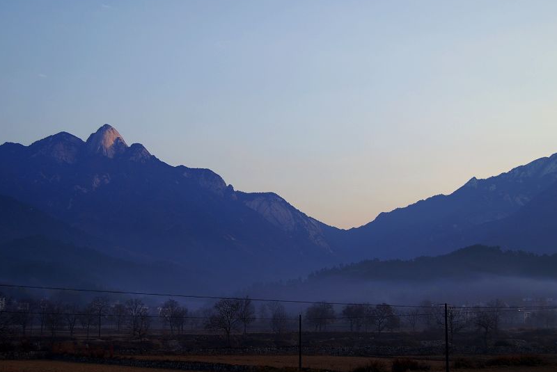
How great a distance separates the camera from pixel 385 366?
64.2 meters

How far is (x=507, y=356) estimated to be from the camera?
72.8 m

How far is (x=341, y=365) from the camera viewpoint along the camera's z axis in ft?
230

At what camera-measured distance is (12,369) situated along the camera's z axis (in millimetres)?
62074

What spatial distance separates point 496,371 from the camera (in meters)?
59.2

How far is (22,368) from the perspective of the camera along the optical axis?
63.5 metres

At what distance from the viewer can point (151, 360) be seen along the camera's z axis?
7775cm

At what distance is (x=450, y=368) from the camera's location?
6311cm

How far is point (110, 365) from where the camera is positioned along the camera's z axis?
236 feet
